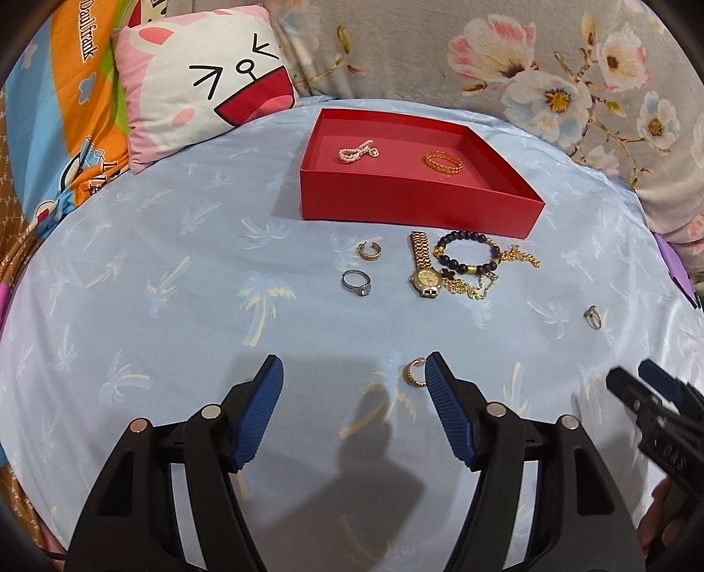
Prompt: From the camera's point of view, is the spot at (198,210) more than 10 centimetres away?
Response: Yes.

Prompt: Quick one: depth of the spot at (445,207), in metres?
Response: 0.227

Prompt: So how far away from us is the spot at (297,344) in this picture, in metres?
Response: 0.160

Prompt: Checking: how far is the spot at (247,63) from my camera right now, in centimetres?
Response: 33.8

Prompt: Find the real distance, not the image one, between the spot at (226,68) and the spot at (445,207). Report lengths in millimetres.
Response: 438

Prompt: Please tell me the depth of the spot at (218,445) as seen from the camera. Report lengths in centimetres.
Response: 6.2

